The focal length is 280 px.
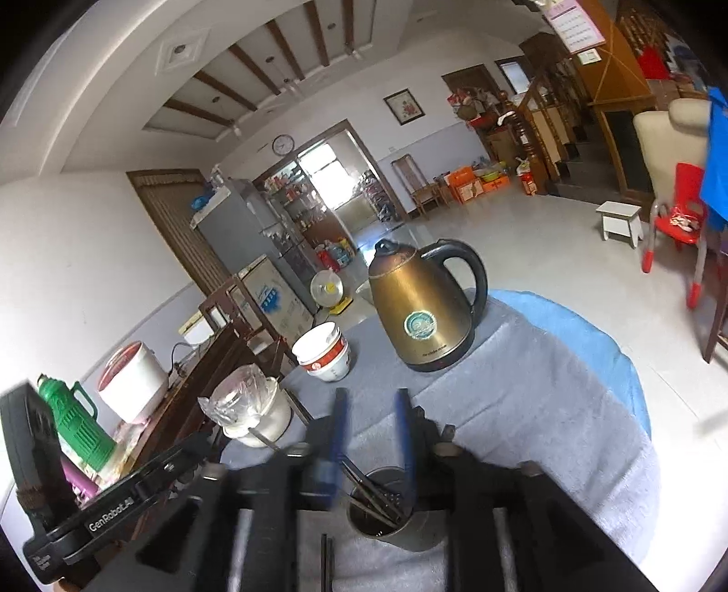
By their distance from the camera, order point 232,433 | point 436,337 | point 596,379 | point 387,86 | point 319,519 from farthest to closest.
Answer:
1. point 387,86
2. point 232,433
3. point 436,337
4. point 319,519
5. point 596,379

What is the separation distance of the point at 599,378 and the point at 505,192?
371.7 centimetres

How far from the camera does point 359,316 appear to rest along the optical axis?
8.071 feet

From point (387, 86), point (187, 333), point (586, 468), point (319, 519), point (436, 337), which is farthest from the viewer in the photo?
point (387, 86)

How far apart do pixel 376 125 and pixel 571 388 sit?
467.4 centimetres

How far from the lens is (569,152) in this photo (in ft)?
7.004

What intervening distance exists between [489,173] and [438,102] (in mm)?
1557

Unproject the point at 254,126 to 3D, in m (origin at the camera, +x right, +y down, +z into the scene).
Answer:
(-1.693, -2.672, 3.552)

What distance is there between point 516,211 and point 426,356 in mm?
2733

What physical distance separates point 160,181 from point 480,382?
11.527ft

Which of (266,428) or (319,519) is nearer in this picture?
(319,519)

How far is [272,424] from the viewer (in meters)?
0.539

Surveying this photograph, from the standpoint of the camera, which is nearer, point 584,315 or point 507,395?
point 507,395

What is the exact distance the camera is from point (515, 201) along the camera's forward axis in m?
2.772

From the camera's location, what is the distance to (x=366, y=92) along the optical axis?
145.55 inches

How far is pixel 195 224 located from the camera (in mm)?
2670

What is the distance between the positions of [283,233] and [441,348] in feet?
10.779

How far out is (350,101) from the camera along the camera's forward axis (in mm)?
3752

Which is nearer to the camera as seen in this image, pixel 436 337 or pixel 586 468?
pixel 586 468

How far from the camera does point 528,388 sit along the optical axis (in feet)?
1.094

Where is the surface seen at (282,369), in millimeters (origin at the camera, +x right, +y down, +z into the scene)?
(-475, 420, 1533)

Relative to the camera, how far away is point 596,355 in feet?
0.936

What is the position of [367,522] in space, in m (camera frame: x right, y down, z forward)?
(0.003, 0.226, 0.214)
